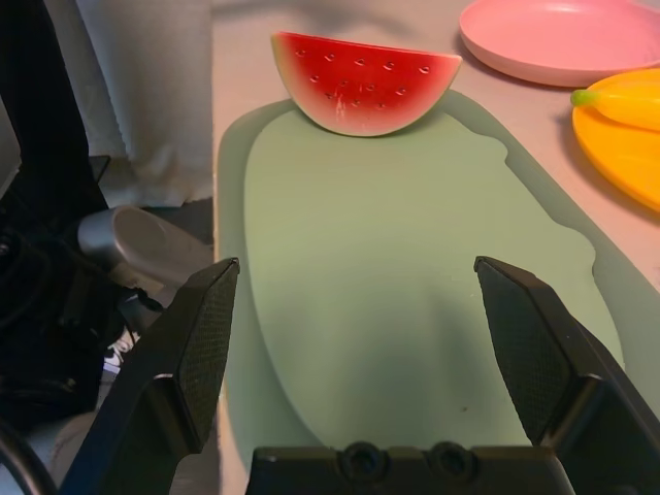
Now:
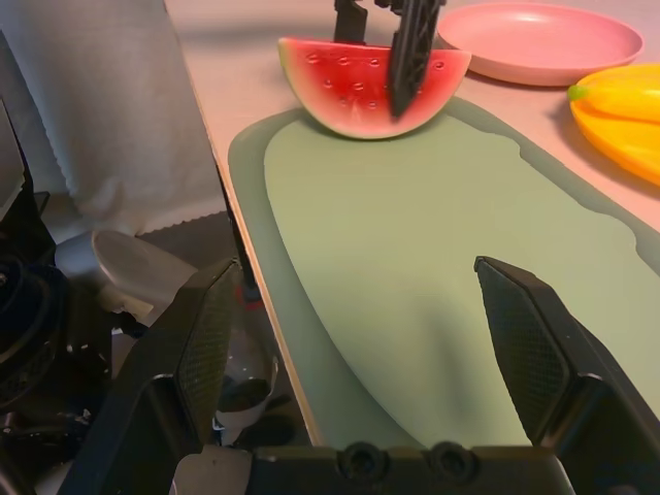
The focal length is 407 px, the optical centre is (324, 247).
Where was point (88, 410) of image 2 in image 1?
[73, 379]
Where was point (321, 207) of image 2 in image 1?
[295, 203]
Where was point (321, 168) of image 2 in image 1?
[306, 163]
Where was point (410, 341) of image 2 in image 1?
[349, 347]
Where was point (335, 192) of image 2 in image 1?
[313, 188]
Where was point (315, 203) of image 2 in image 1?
[290, 198]
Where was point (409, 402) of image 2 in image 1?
[331, 408]
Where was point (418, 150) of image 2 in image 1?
[408, 150]
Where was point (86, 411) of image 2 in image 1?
[71, 380]
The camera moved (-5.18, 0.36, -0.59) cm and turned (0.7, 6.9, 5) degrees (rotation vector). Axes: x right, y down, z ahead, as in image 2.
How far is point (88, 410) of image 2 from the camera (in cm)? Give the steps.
Same point in image 1: (73, 379)
Lens distortion: small
Corrected for the turn = (73, 379) rotated by (-0.7, -6.9, -5) degrees = (13, 422)
Shift in x = 13 - 88 = -75 px
Pixels from centre = 13 - 324 = -311 px
Depth = (focal length × move right - pixels from centre × move ahead) / shift = (407 × (-5.18) - (-311) × (-0.59)) / (-75) = (-2108.26 - 183.49) / (-75) = -2291.75 / (-75) = 30.6 cm
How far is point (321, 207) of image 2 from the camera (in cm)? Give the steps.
Same point in image 1: (295, 203)
Lens distortion: small
Corrected for the turn = (295, 203) rotated by (-0.7, -6.9, -5) degrees = (242, 212)
Shift in x = 242 - 321 = -79 px
Pixels from centre = 242 - 324 = -82 px
Depth = (focal length × move right - pixels from centre × move ahead) / shift = (407 × (-5.18) - (-82) × (-0.59)) / (-79) = (-2108.26 - 48.38) / (-79) = -2156.64 / (-79) = 27.3 cm
